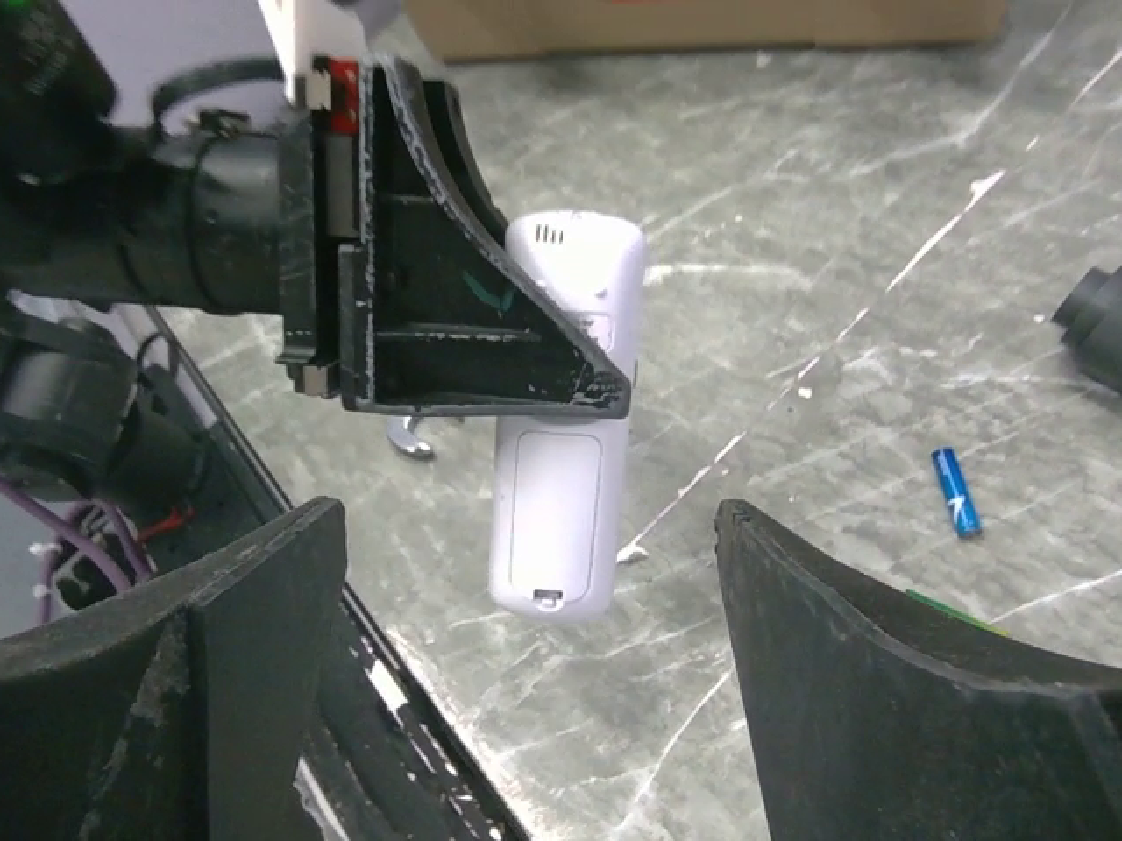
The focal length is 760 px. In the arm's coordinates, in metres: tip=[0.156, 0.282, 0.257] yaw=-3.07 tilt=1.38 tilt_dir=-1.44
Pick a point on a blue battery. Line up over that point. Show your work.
Blue battery: pixel (947, 465)
Where the gripper would land: (708, 697)
Offset right in the image ≈ 0.124 m
Offset up in the image ≈ 0.097 m
Image right, in the arm's axes = (cos(yaw), sin(yaw)) = (cos(-3.07), sin(-3.07)) = (-0.997, -0.072)
Image up, in the arm's axes = (-sin(yaw), cos(yaw)) = (0.072, -0.997)
Move = offset right × image right + offset up × image up = 0.124 × (-0.997, -0.072) + 0.097 × (0.072, -0.997) = (-0.117, -0.106) m
Goal = tip + move = (0.156, 0.282) + (-0.117, -0.106) = (0.039, 0.176) m
Length of the move = √((-0.117)² + (-0.106)²) = 0.158 m
Lined up already (within 0.02 m)? 0.158 ≥ 0.02, so no
